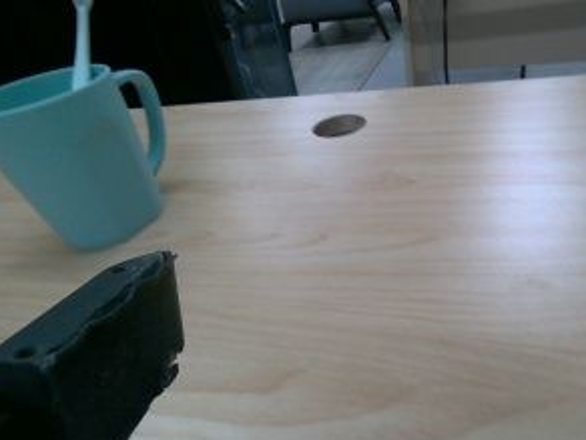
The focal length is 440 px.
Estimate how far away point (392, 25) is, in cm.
345.1
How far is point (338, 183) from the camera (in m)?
0.317
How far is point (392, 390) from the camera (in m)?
0.177
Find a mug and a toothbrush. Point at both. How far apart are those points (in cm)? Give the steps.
Mug: at (57, 135), depth ≈ 24.6 cm
Toothbrush: at (85, 23), depth ≈ 26.7 cm
Difference across the image ≈ 7.5 cm
Depth difference = 26.7 - 24.6 = 2.1 cm
Straight-line distance = √(difference across the image² + depth difference²) = √(7.5² + 2.1²) = 7.8 cm
